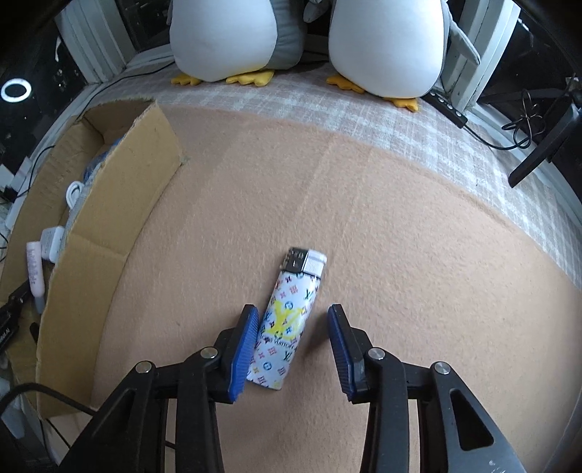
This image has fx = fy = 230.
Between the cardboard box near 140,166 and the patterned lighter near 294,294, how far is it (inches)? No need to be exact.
5
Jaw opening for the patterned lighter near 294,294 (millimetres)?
22
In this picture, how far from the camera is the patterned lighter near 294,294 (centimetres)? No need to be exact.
12
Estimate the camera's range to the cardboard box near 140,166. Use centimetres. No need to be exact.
12
